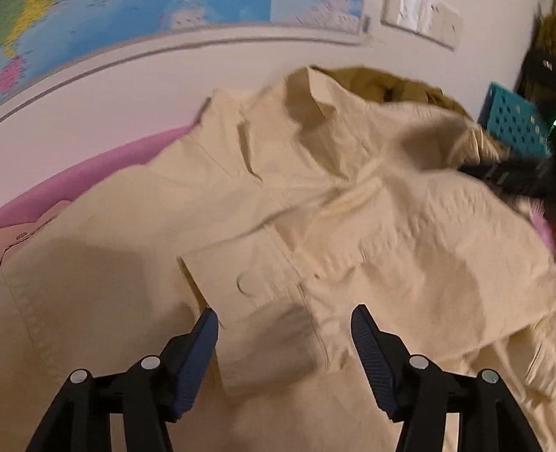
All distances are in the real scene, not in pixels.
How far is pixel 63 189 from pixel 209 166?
0.17m

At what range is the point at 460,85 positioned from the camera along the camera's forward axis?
0.45 m

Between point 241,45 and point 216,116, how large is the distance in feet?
0.28

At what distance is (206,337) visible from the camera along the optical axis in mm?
92

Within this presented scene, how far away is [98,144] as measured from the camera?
213 millimetres

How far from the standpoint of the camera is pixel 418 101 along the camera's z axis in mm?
288

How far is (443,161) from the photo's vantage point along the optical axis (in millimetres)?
251

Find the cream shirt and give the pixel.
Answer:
[121,293]

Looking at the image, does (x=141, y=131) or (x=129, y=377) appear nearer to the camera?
(x=129, y=377)

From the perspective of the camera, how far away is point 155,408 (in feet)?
0.17

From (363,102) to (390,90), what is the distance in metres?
0.13

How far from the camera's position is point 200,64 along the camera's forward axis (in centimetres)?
22.0

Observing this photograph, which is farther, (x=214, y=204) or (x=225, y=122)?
(x=225, y=122)

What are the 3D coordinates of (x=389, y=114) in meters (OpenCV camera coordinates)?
(0.114, -0.118, 0.236)

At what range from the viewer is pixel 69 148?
0.19 metres

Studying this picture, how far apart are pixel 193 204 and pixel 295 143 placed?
120 mm

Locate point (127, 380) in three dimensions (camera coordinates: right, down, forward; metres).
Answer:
(-0.046, 0.045, 0.059)
